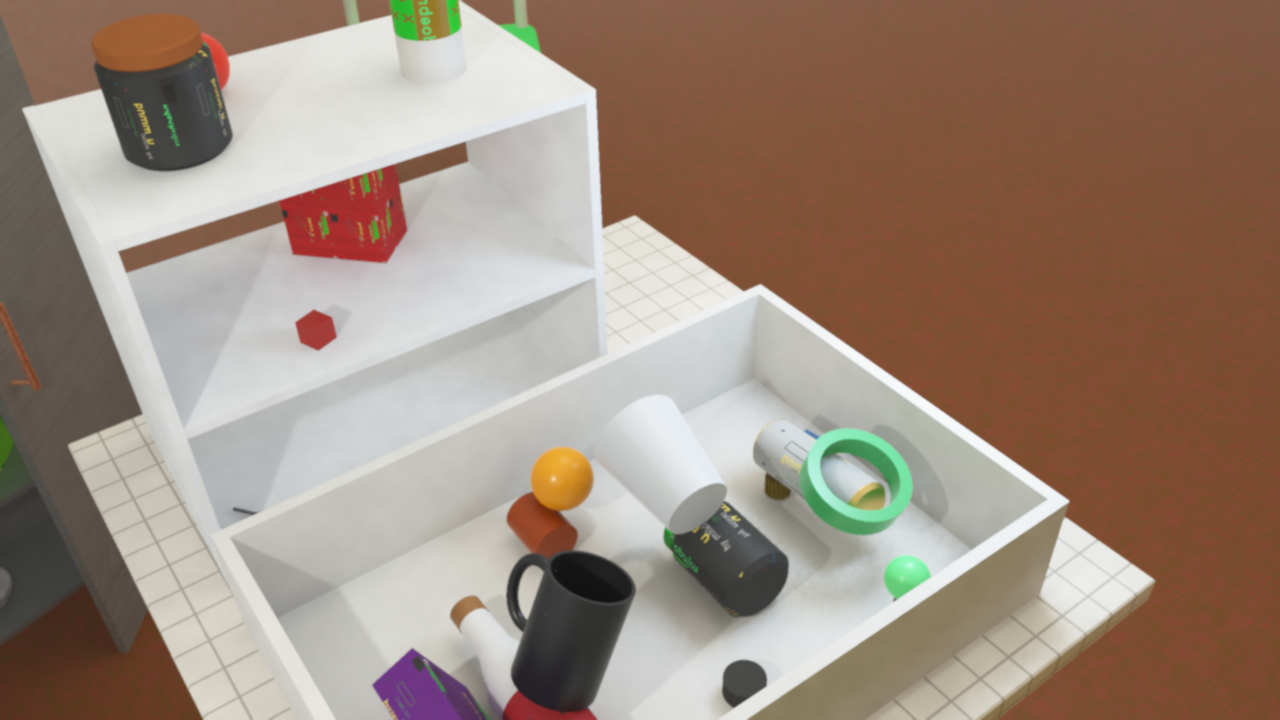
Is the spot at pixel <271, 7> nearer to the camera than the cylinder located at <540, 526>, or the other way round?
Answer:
The cylinder located at <540, 526>.
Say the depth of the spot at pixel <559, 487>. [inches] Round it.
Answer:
40 inches.
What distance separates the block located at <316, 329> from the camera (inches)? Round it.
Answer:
39 inches.
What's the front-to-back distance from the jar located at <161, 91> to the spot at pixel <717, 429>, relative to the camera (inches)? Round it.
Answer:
14 inches.
